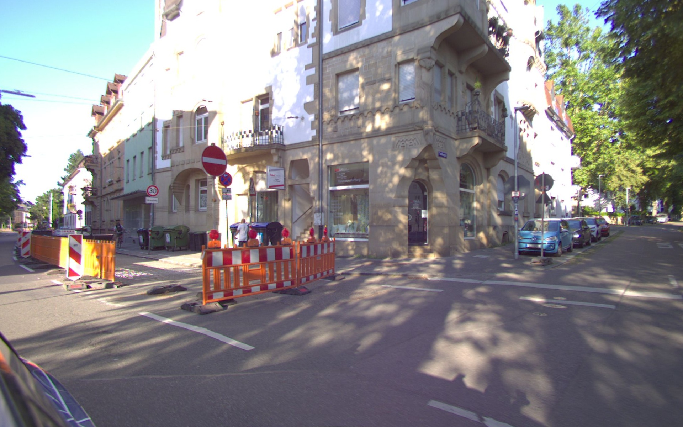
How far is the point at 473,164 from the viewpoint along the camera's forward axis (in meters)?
16.4

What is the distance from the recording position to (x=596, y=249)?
17.8 meters

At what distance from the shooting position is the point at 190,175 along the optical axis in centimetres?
2058

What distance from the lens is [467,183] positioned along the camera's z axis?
1722 cm

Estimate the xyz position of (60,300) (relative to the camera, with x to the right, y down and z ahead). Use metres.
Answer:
(-6.29, 1.96, 8.09)

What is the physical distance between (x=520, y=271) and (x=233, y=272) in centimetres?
946

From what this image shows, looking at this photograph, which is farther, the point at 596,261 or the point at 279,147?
the point at 279,147

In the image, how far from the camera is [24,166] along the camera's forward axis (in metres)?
38.2

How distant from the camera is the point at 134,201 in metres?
24.4

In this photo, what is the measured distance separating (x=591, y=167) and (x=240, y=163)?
136ft

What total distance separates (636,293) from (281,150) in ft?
44.2

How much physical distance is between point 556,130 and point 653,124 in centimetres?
1097

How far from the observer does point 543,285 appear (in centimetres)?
828

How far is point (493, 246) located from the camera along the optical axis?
17.1 m

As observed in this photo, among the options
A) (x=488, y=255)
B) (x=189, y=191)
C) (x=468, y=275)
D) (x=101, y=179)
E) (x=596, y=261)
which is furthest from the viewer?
(x=101, y=179)

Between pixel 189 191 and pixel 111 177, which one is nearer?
pixel 189 191

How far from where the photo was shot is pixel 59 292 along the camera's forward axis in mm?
9119

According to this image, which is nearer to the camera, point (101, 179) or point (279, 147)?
point (279, 147)

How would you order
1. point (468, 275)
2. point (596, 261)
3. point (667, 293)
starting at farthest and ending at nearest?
point (596, 261), point (468, 275), point (667, 293)

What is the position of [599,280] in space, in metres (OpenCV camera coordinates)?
(6.31, 1.60, 8.52)

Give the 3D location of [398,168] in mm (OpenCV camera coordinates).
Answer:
(2380, -1615, 13445)

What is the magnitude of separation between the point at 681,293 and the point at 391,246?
8038 mm

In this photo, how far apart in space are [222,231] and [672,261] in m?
18.9
